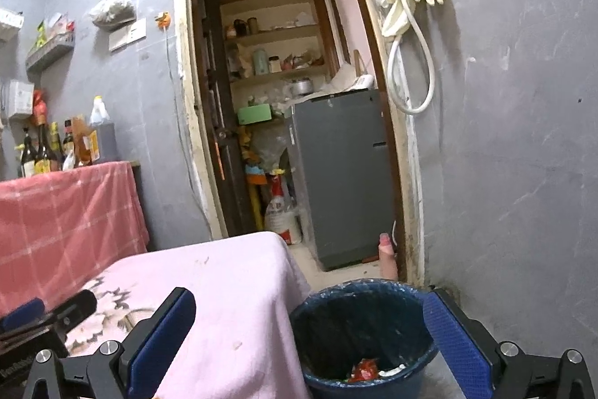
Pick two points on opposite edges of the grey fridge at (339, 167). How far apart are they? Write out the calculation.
Real size ≈ 83.7 cm
Opposite edges: (331, 95), (350, 263)
Apparent size = √((350 − 331)² + (263 − 95)²) = 169 px
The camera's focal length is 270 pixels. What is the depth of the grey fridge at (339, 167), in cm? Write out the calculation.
Depth = focal length × real size / apparent size = 270 × 83.7 / 169 = 133.7 cm
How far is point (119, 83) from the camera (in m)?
0.743
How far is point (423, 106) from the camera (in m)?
0.765
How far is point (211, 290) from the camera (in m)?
0.375
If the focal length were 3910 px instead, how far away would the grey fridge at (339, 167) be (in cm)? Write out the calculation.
Depth = focal length × real size / apparent size = 3910 × 83.7 / 169 = 1936.5 cm
